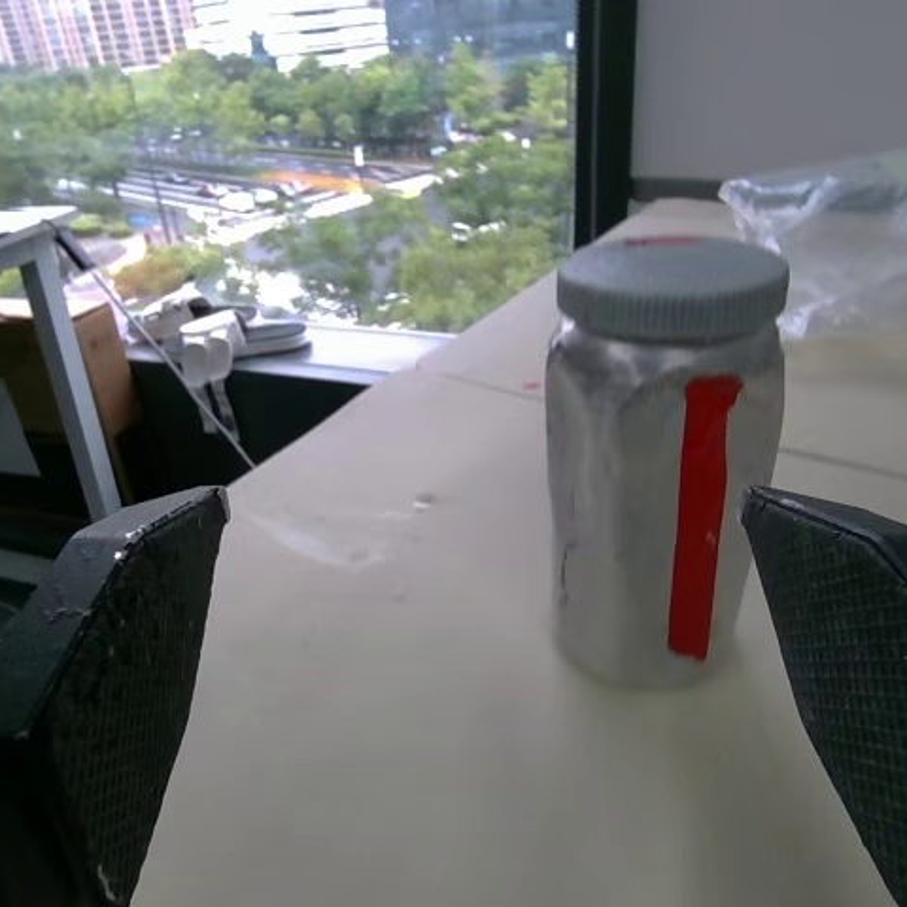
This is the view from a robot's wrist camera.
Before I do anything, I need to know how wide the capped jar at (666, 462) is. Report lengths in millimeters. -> The true width of the capped jar at (666, 462) is 49 mm.
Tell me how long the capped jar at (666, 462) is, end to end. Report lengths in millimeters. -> End to end, the capped jar at (666, 462) spans about 106 mm.
